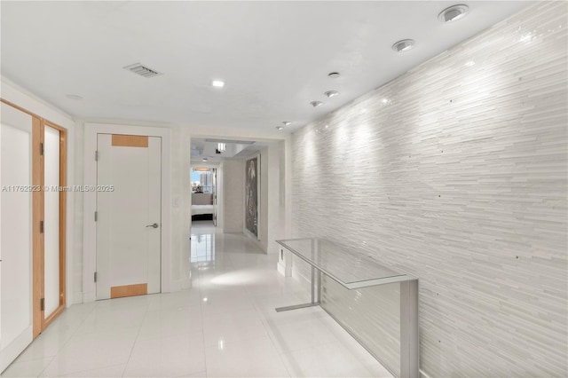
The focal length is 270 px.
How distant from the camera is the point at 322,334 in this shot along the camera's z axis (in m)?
2.84

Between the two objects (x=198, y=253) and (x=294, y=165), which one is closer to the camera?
(x=294, y=165)

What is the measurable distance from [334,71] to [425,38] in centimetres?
68

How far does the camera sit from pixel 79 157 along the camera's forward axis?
11.9ft

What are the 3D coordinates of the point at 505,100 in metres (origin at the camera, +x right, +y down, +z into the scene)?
(1.24, -0.49, 1.50)

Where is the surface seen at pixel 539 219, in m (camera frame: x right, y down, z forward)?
(1.29, 0.15, 1.35)

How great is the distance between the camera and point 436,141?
1.92 meters

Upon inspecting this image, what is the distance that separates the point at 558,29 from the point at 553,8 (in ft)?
0.39

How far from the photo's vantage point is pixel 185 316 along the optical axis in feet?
10.6

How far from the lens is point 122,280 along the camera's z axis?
3.83m

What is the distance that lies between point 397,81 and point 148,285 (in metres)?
4.12

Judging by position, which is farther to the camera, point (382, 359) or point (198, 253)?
point (198, 253)

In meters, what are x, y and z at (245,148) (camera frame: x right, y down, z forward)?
(-1.02, -1.07, 7.07)

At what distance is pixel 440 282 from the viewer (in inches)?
74.3

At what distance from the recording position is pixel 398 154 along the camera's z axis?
7.41 ft

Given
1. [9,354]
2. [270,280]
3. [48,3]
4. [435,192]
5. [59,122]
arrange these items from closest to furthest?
[48,3]
[435,192]
[9,354]
[59,122]
[270,280]

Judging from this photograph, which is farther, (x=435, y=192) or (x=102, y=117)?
(x=102, y=117)

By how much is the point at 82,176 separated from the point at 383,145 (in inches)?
152

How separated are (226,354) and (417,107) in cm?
271

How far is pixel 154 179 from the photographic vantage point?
395 centimetres

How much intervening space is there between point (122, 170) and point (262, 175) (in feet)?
11.6

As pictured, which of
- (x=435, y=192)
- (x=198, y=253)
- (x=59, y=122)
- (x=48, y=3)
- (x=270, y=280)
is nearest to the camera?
(x=48, y=3)

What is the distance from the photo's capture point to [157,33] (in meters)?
1.60
